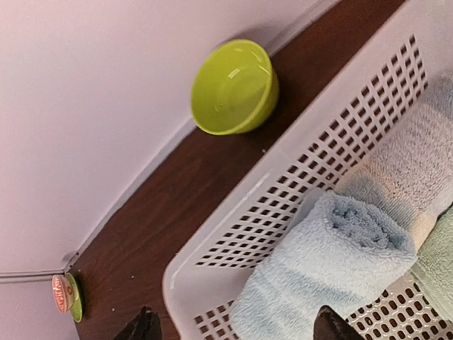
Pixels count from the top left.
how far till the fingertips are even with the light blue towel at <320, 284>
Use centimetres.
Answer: 5.9
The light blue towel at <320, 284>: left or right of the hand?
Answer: right
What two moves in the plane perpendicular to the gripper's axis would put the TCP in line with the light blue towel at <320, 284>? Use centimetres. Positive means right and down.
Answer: [5.9, 4.3]
